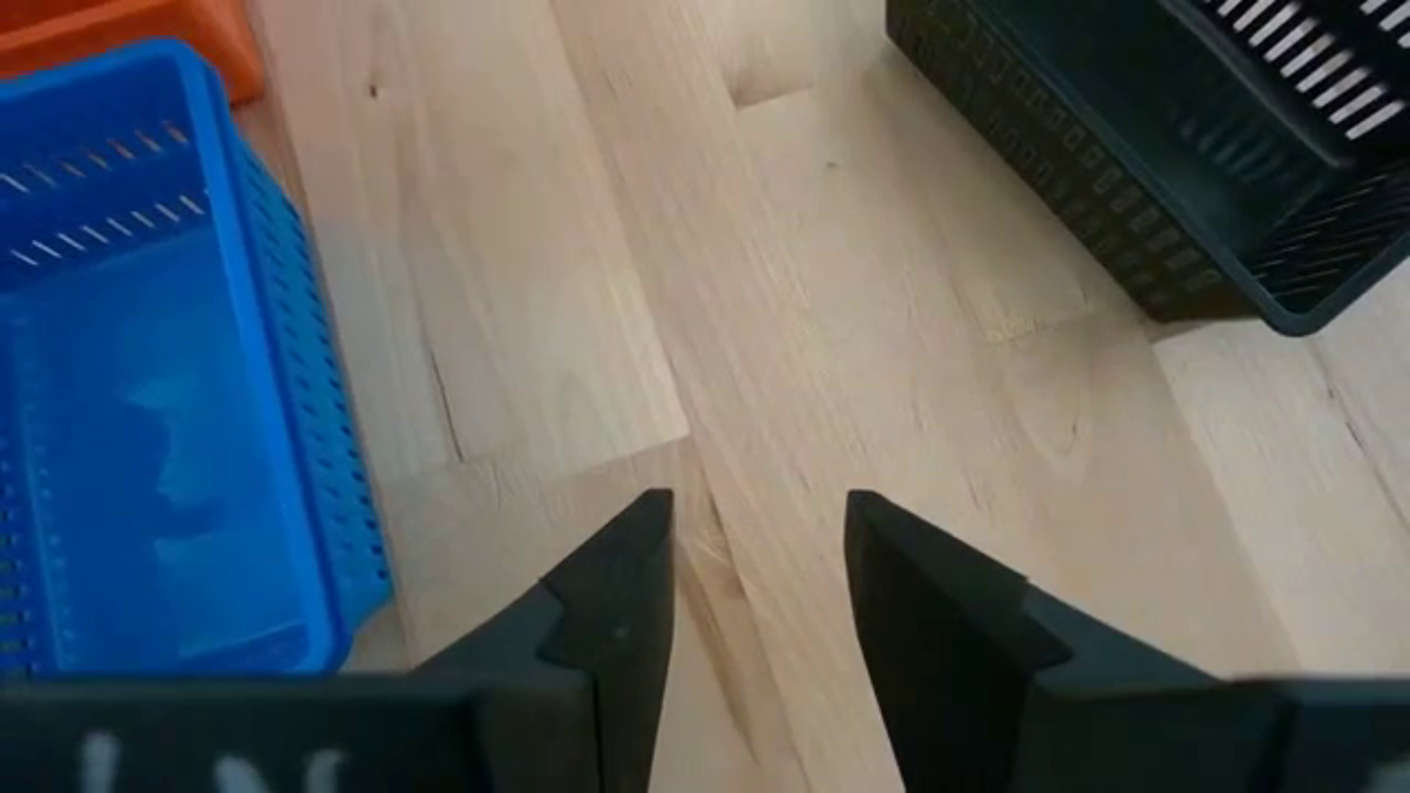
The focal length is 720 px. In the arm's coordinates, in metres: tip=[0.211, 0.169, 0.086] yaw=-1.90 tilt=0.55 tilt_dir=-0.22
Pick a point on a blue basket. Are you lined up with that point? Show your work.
Blue basket: pixel (133, 397)
Spot straight below the gripper: (761, 526)
Gap right in the image ≈ -0.192 m
Gap up in the image ≈ 0.038 m
Image right, in the arm's axes = (cos(yaw), sin(yaw)) = (cos(-1.90), sin(-1.90)) = (-0.323, -0.946)
Image up, in the arm's axes = (-sin(yaw), cos(yaw)) = (0.946, -0.323)
Move = gap right × image right + gap up × image up = -0.192 × (-0.323, -0.946) + 0.038 × (0.946, -0.323) = (0.098, 0.169) m
Target = tip + move = (0.211, 0.169) + (0.098, 0.169) = (0.309, 0.338) m
Length of the move = √(0.098² + 0.169²) = 0.195 m
Lined up (within 0.02 m)? 0.195 ≥ 0.02, so no
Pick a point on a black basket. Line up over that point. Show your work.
Black basket: pixel (1190, 133)
Spot straight below the gripper: (761, 526)
Gap right in the image ≈ 0.141 m
Gap up in the image ≈ 0.128 m
Image right, in the arm's axes = (cos(yaw), sin(yaw)) = (cos(-1.90), sin(-1.90)) = (-0.323, -0.946)
Image up, in the arm's axes = (-sin(yaw), cos(yaw)) = (0.946, -0.323)
Move = gap right × image right + gap up × image up = 0.141 × (-0.323, -0.946) + 0.128 × (0.946, -0.323) = (0.076, -0.175) m
Target = tip + move = (0.211, 0.169) + (0.076, -0.175) = (0.287, -0.006) m
Length of the move = √(0.076² + (-0.175)²) = 0.191 m
Lined up already (within 0.02 m)? 0.191 ≥ 0.02, so no
